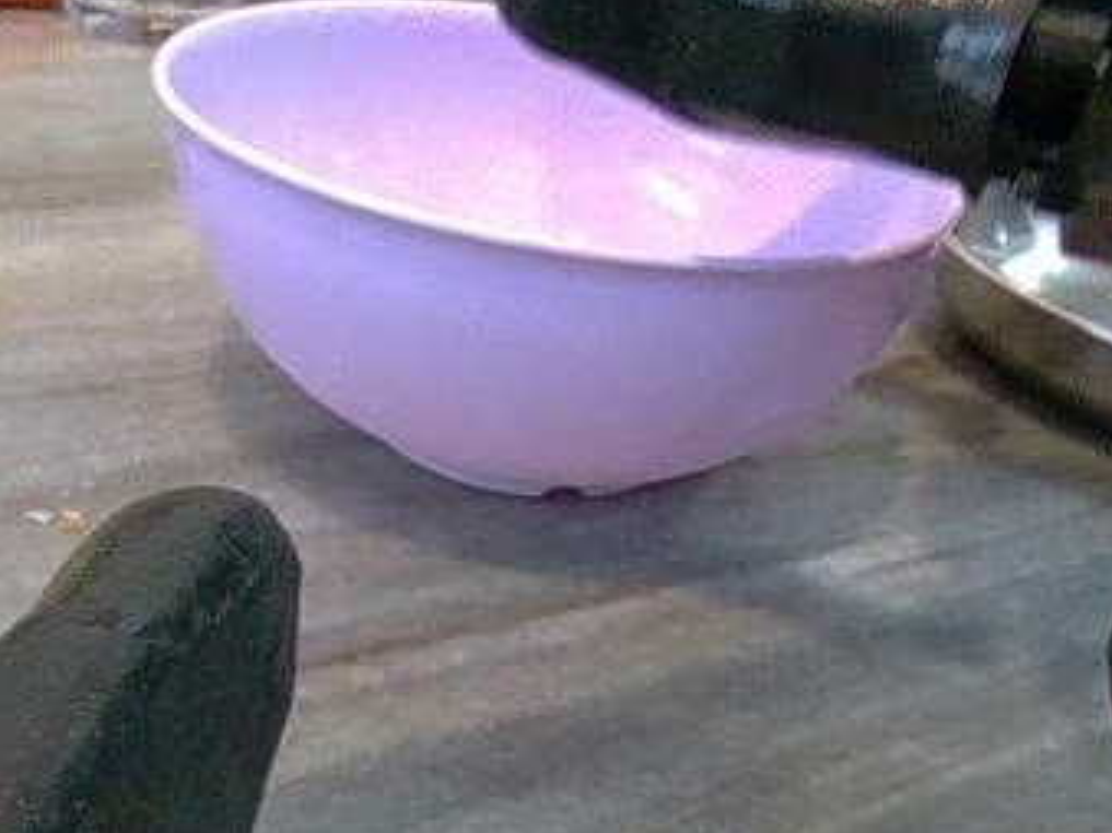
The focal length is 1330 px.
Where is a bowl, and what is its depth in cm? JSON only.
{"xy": [552, 280], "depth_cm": 18.6}
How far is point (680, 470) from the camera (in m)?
0.23
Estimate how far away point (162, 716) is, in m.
0.07
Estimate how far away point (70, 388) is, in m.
0.25
